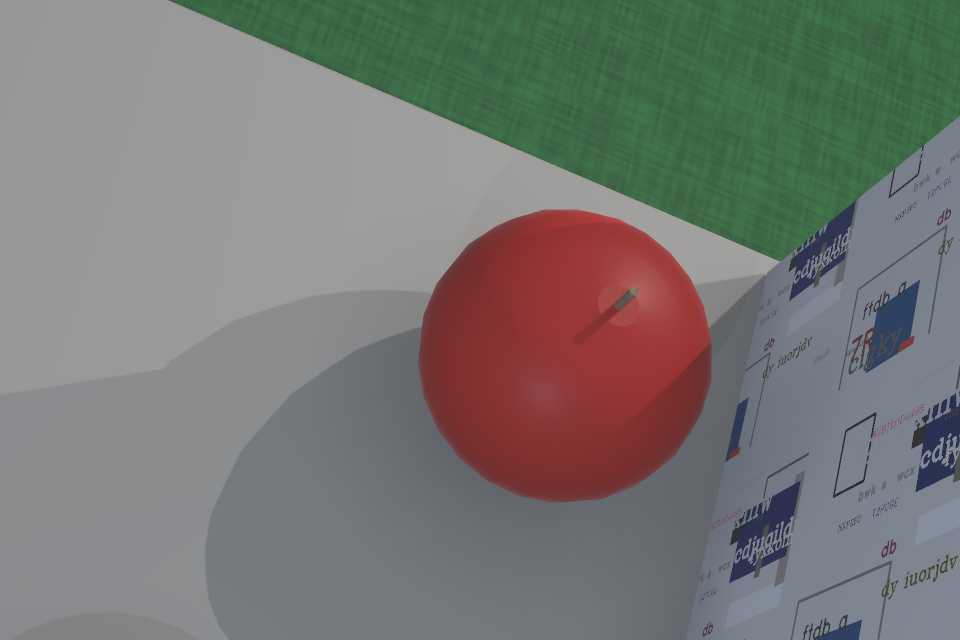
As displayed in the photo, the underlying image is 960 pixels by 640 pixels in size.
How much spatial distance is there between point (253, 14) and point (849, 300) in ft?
2.861

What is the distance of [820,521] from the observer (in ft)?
1.435

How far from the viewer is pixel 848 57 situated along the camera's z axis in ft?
4.779

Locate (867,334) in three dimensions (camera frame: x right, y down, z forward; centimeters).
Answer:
(10.8, 0.4, 45.6)

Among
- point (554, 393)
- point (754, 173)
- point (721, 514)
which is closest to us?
point (554, 393)

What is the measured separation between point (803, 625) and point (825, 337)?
3.83 inches

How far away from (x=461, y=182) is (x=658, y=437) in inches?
4.90

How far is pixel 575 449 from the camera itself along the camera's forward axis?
1.436 ft

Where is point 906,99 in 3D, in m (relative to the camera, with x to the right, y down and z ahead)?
(0.379, -0.196, 1.461)

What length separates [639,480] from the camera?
0.460 metres

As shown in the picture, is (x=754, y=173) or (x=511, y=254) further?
(x=754, y=173)

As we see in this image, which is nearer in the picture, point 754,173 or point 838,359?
point 838,359

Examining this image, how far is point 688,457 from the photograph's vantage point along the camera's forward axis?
518 mm

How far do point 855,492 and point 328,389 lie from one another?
156mm

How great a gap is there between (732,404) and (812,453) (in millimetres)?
72

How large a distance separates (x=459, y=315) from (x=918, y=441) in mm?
125

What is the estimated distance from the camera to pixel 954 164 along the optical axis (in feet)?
1.466

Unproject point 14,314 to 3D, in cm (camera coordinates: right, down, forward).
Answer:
(-13.1, -0.2, 46.3)

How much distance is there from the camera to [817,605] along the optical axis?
0.420m

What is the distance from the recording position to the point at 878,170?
142.0 centimetres

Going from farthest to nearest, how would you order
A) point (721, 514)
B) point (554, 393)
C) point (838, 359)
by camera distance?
1. point (721, 514)
2. point (838, 359)
3. point (554, 393)

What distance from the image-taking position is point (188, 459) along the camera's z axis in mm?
464

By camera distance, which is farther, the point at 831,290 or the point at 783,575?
the point at 831,290
